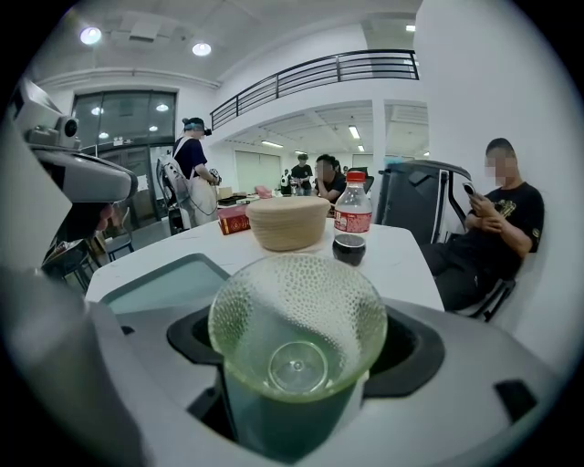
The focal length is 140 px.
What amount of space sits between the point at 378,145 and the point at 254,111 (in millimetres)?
3240

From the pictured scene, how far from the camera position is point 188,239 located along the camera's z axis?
14.61 inches

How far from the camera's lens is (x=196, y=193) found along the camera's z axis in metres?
1.141

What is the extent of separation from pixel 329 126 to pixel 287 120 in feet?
4.167

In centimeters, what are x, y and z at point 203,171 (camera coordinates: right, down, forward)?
(-86.1, -54.1, 106.8)

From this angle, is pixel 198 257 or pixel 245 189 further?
pixel 245 189

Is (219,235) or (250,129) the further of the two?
(250,129)

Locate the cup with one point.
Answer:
(297,318)

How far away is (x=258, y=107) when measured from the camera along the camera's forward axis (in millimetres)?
2845

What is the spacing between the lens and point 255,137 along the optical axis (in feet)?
14.965

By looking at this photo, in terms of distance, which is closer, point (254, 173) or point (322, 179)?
point (322, 179)

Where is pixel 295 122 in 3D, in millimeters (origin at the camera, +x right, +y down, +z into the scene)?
(-39, -3047, 3335)

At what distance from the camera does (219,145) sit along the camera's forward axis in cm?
467.2

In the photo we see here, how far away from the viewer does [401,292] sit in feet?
0.541

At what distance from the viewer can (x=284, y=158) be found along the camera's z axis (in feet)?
22.242

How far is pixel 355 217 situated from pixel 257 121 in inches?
162.60

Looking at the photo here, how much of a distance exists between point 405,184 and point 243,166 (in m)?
6.717

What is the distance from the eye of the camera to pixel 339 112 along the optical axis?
2.648 metres
